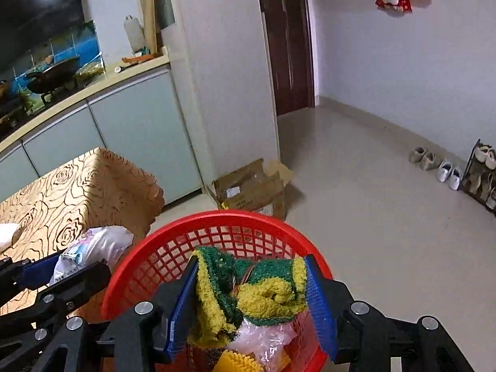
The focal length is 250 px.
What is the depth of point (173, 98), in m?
0.978
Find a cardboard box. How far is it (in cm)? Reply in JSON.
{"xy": [254, 187], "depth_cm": 97.5}
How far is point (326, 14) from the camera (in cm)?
150.7
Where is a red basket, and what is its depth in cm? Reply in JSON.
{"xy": [246, 234], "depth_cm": 25.6}
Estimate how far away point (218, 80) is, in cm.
78.4
